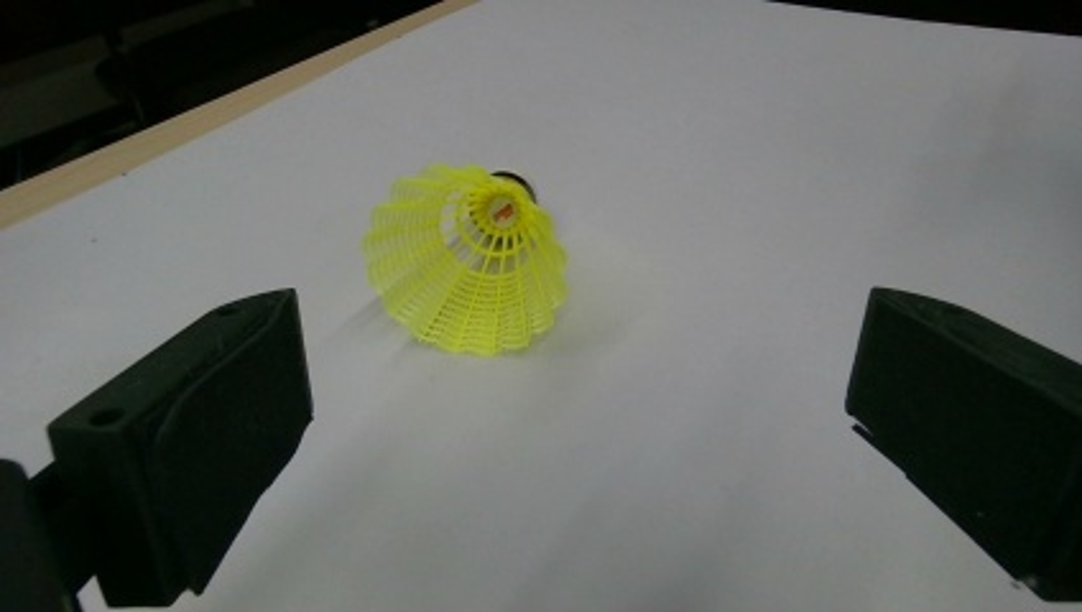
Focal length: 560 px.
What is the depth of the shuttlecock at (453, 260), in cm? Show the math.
True size ≈ 6.4 cm
Edge pixels: (368, 260), (565, 260)
Apparent size = 565 − 368 = 197 px
Depth = focal length × true size / apparent size = 560 × 6.4 / 197 = 18.2 cm
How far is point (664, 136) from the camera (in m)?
0.281
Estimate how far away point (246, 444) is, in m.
0.075
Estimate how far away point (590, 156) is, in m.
0.270
